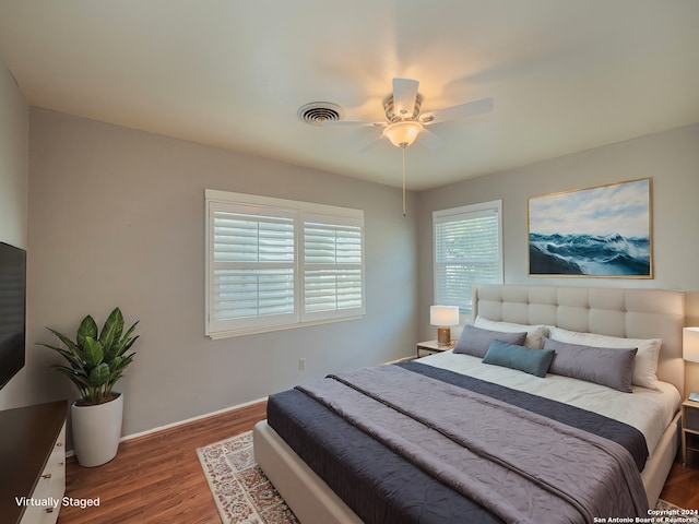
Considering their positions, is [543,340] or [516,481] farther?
[543,340]

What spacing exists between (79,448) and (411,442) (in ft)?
7.97

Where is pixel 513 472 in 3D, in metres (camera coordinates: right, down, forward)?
(0.75, 0.95, 1.46)

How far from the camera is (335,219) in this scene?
4113mm

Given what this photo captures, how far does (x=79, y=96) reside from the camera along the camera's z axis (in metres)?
2.29

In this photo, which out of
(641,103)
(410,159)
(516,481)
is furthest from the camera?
(410,159)

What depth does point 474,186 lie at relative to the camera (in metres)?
4.36

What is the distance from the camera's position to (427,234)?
4.97 m

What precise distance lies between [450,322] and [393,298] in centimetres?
97

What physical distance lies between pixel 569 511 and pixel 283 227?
10.5 feet

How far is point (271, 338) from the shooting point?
3584 mm

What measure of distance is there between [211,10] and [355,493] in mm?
2389

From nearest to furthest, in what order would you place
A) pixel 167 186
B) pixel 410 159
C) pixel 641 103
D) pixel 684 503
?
1. pixel 684 503
2. pixel 641 103
3. pixel 167 186
4. pixel 410 159

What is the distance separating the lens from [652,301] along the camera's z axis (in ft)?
9.15

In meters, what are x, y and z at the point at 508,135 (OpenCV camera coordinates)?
(1.46, -1.16, 2.96)

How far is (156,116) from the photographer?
2.58 metres

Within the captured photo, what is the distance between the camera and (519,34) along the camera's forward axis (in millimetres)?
1688

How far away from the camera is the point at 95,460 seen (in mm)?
2383

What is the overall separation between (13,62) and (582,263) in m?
4.83

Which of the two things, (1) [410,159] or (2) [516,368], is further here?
(1) [410,159]

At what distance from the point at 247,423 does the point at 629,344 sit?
3.45 m

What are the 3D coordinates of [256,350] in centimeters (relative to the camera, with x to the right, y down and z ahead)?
(-101, 96, 348)

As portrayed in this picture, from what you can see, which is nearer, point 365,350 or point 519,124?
point 519,124
